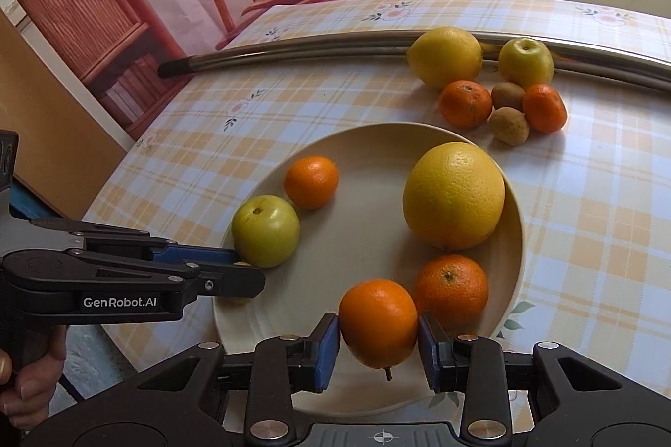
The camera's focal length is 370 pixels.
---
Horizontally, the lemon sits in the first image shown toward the right.
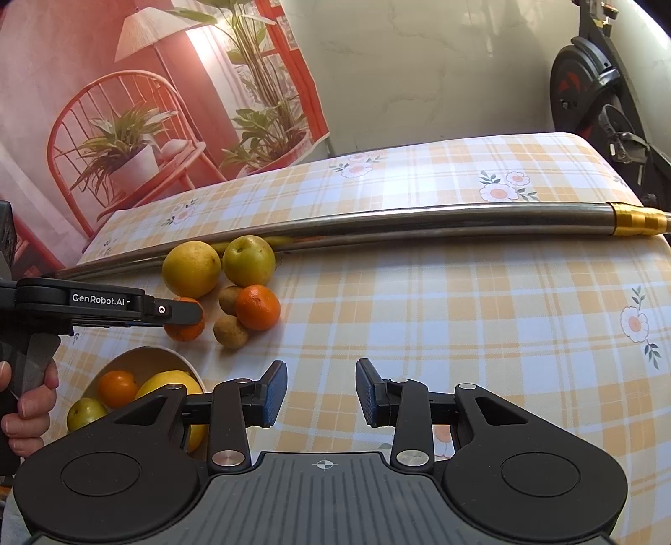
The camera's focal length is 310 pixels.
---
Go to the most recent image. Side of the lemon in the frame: left.
